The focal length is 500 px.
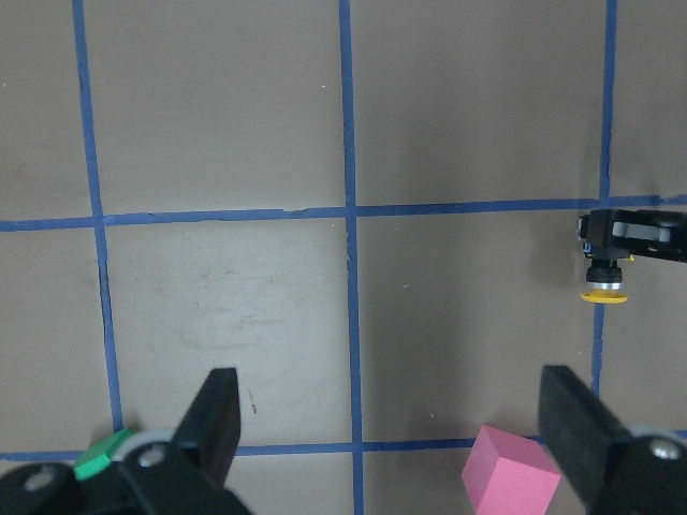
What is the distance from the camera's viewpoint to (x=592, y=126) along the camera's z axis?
0.464m

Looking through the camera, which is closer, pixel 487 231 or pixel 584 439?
pixel 584 439

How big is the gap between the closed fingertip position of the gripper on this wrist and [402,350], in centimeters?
34.0

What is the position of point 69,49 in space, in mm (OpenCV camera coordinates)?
(-255, -186, 450)

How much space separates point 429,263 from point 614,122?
214 mm

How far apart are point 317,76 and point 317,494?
1.349ft

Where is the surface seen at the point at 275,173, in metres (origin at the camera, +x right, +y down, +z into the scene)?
(-0.072, -0.077, 0.467)

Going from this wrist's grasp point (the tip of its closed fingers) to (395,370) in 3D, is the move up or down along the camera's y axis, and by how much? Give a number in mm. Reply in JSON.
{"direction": "down", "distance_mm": 75}

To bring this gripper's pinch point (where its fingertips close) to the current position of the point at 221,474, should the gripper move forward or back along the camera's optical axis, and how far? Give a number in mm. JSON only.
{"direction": "back", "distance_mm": 35}

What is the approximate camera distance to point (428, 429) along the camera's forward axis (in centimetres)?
50.5

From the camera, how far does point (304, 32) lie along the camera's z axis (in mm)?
450

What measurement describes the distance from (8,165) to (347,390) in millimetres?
384

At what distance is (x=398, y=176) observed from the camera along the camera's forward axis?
0.469 meters

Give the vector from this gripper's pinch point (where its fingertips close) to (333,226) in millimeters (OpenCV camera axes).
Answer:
(-30, -66, 316)

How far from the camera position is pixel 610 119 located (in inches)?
18.23

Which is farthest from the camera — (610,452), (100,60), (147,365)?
(147,365)

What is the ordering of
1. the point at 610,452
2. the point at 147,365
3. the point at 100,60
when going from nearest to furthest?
the point at 610,452
the point at 100,60
the point at 147,365

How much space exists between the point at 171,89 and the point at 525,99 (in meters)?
0.323

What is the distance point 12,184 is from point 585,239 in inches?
21.00

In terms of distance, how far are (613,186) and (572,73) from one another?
0.111 meters

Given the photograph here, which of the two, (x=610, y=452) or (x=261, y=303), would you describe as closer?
(x=610, y=452)

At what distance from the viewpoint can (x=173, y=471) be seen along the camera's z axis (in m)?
0.095

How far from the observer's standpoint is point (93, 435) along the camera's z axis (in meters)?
0.503

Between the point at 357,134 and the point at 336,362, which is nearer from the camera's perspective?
the point at 357,134

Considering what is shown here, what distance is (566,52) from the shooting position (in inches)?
17.87

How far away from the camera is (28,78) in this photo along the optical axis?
0.453 m

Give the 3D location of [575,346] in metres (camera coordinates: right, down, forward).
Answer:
(0.220, 0.089, 0.494)
